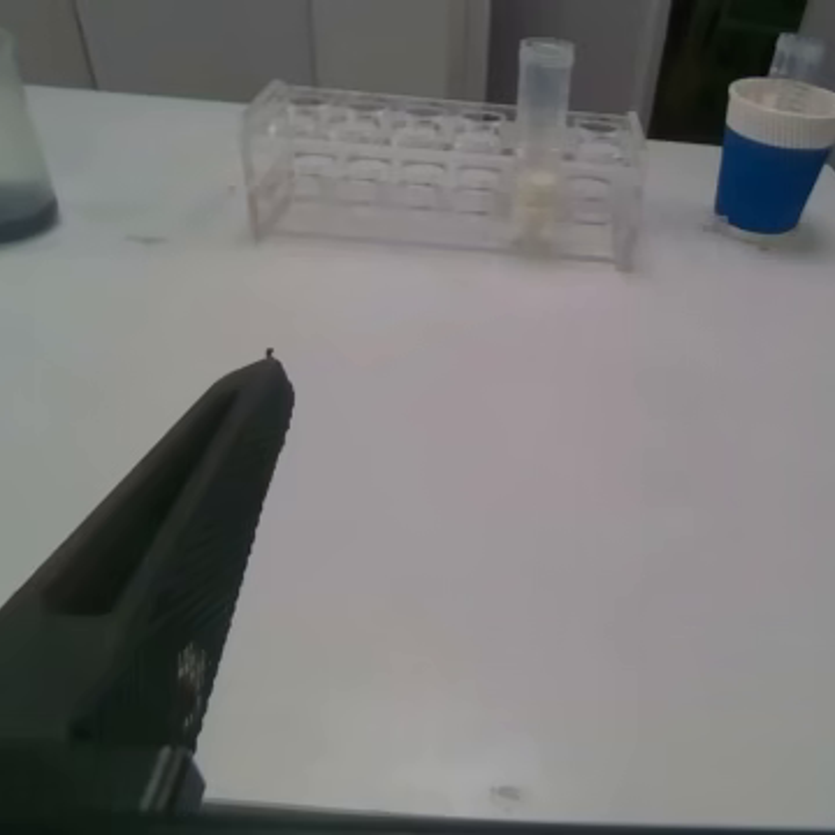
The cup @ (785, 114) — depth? Roughly 45 cm.
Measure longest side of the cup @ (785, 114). close to 10 cm
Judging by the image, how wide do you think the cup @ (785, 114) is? About 6 cm, judging by the image.
